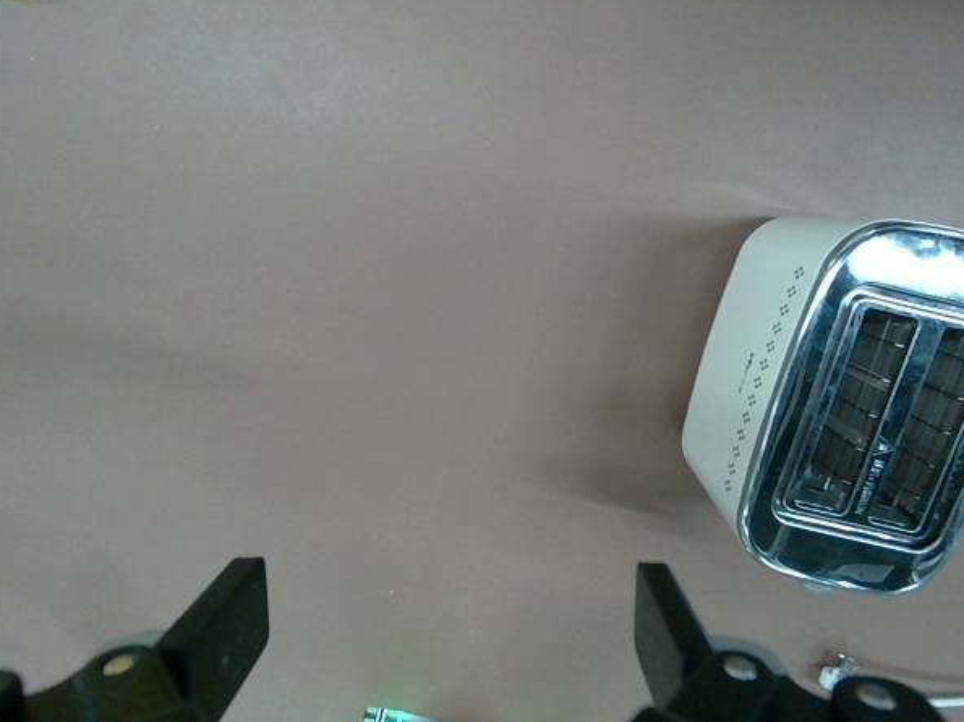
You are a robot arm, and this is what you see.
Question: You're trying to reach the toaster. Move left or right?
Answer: right

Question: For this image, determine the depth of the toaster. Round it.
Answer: 42 centimetres

